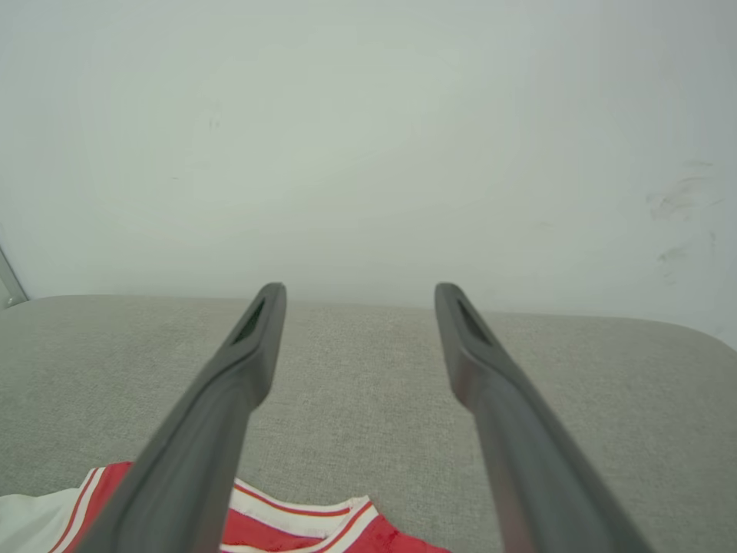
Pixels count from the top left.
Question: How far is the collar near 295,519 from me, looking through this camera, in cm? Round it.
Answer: Close to 27 cm.

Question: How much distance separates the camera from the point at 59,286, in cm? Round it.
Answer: It's about 88 cm away.

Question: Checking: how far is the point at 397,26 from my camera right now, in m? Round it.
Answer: Somewhere near 0.53 m.

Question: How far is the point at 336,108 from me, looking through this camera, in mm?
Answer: 594 mm from the camera.

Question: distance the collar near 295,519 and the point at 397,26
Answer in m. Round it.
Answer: I'd say 0.61 m.

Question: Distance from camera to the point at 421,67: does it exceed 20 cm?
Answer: yes

